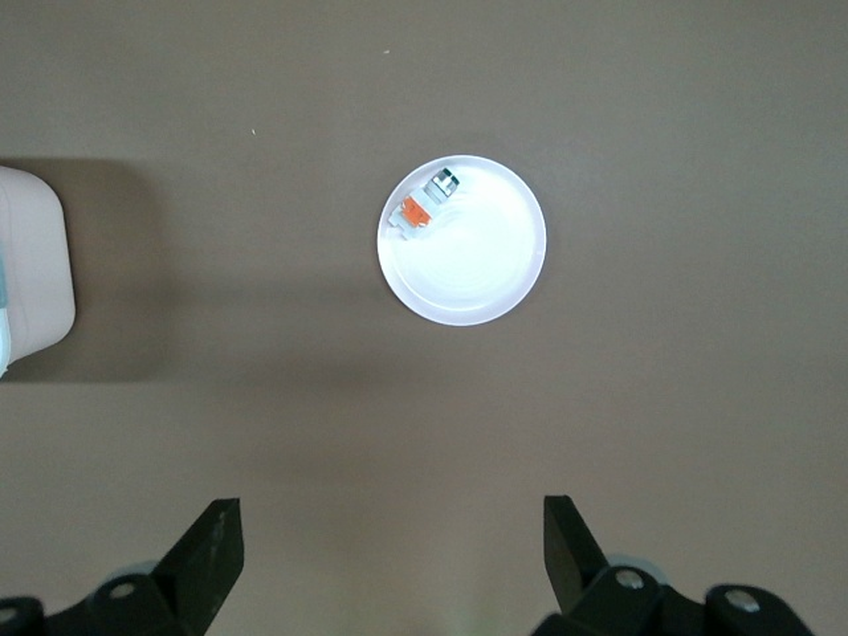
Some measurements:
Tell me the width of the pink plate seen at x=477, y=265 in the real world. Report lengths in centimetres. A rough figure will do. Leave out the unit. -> 19
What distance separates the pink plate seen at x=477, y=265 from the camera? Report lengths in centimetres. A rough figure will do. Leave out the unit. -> 58
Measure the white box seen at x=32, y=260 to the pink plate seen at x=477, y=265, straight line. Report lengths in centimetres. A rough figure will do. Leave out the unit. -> 46
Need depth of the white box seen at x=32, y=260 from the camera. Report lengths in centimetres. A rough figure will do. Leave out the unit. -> 51
